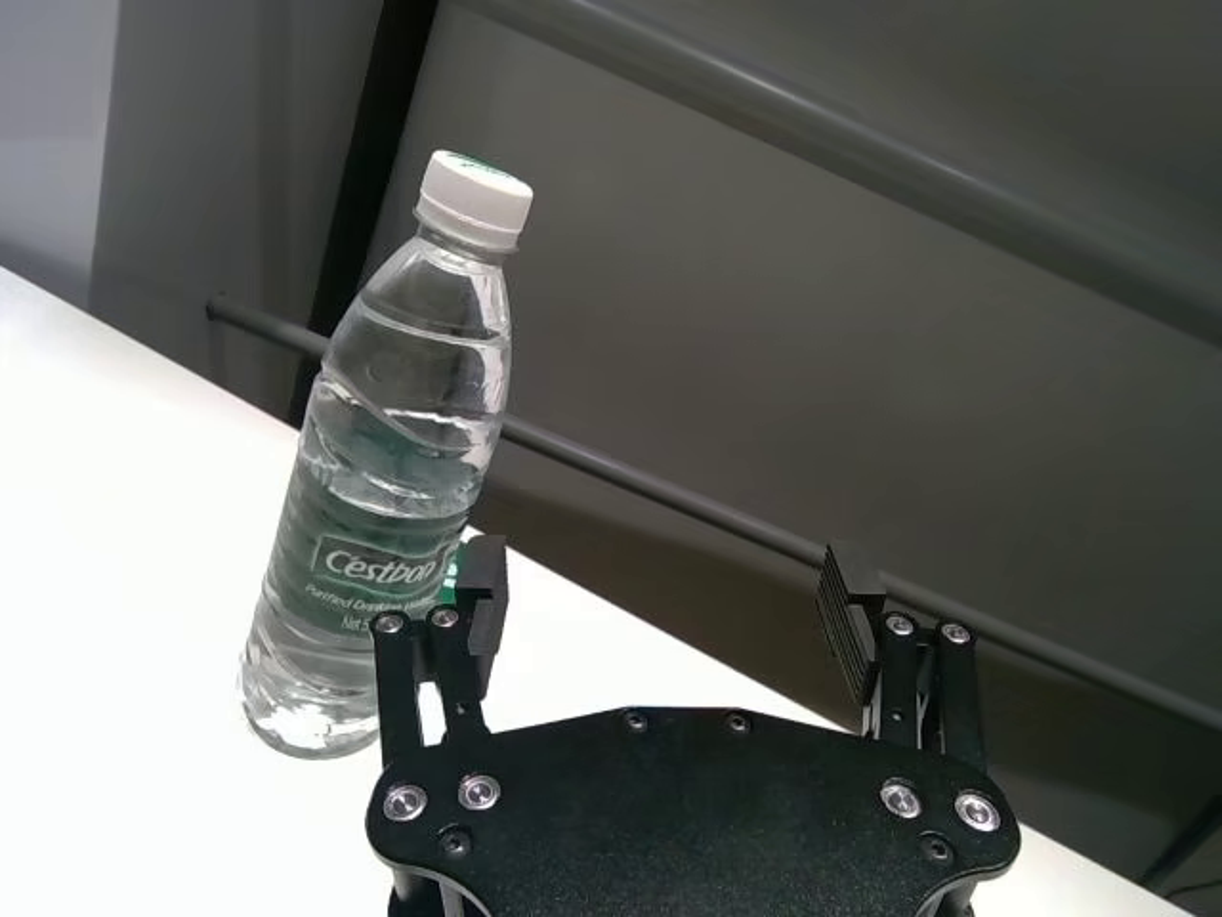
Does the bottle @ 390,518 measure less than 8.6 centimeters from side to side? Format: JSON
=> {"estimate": true}
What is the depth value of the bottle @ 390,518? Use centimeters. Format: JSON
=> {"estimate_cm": 23}
